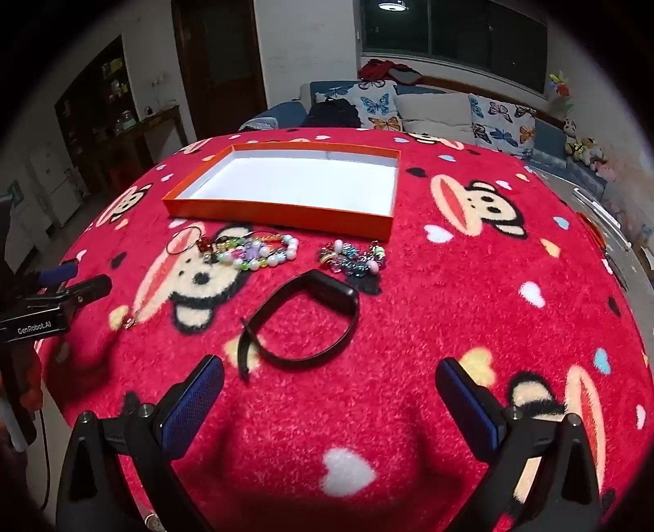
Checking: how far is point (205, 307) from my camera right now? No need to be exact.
20 cm.

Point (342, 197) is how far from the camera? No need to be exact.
29 cm.

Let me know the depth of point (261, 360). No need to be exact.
16 cm.

